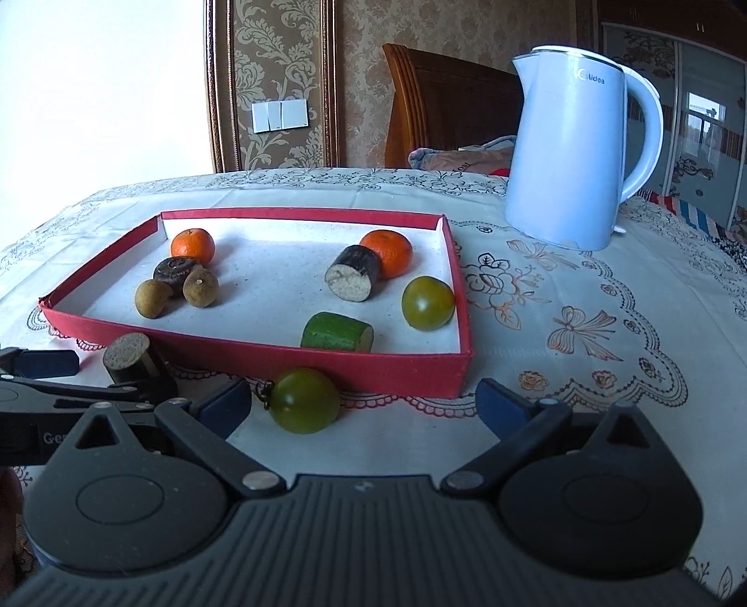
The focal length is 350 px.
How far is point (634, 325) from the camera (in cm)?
22.0
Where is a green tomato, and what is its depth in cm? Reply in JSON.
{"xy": [304, 401], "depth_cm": 14.8}
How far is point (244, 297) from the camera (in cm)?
25.9
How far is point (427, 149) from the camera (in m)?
1.142
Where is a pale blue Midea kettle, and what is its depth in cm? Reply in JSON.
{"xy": [569, 184], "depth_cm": 32.1}
